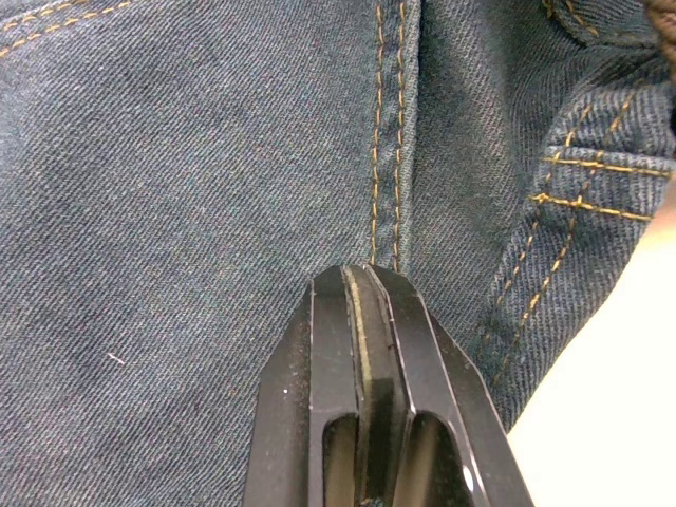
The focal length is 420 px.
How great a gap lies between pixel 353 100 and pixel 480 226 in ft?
0.14

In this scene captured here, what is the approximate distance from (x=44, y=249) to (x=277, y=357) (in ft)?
0.19

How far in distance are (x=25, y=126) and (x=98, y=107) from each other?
0.58 inches

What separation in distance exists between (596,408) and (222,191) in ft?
0.31

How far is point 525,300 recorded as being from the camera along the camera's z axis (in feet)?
0.27

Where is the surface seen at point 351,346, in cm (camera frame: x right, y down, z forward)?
(0.3, 1.5, 6.3)

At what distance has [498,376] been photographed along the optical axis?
85mm

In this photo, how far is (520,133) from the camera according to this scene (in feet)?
0.31

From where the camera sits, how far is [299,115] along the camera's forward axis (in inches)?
3.74

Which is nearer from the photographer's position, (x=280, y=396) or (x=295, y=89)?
(x=280, y=396)

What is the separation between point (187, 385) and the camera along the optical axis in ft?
0.29

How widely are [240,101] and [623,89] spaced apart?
0.08 meters

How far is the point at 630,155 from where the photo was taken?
0.07m

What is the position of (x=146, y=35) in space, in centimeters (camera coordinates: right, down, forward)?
(-4.1, -4.7, 8.8)

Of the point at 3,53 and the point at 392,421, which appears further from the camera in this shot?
the point at 3,53

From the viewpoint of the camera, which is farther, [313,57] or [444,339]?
[313,57]

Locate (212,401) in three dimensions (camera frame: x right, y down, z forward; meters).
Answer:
(-0.027, 0.033, 0.089)

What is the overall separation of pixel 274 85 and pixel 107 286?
5.9 centimetres

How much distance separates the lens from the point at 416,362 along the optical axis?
61 mm

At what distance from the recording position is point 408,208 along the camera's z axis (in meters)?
0.09

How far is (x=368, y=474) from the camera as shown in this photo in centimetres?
6.2
